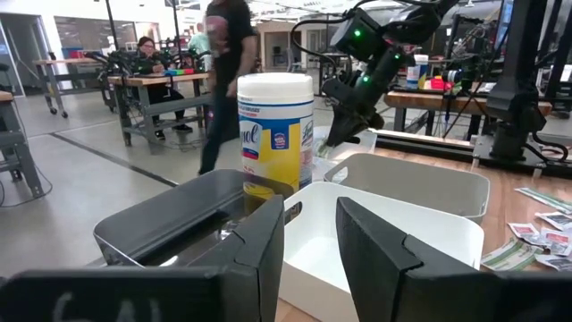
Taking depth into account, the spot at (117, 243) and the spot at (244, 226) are 11.6 inches apart.
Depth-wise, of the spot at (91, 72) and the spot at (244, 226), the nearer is the spot at (244, 226).
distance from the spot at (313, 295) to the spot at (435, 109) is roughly 67.2 inches
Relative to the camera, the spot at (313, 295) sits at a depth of 10.6 inches.
